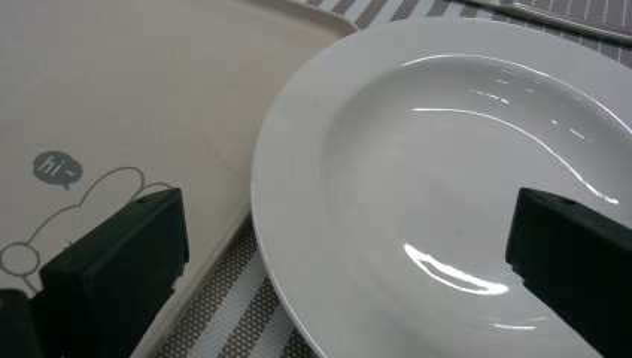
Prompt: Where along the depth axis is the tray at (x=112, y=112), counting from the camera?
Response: 19.8 centimeters

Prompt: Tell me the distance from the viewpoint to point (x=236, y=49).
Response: 22.7 centimeters

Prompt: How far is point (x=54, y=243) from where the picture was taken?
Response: 15.6 centimeters

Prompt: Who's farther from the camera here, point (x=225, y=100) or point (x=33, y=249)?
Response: Point (x=225, y=100)

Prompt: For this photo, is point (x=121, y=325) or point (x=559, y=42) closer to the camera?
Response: Point (x=121, y=325)

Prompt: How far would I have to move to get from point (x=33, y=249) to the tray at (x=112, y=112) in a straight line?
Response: 8.7 centimeters

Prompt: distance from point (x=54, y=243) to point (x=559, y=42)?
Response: 29.0 centimeters

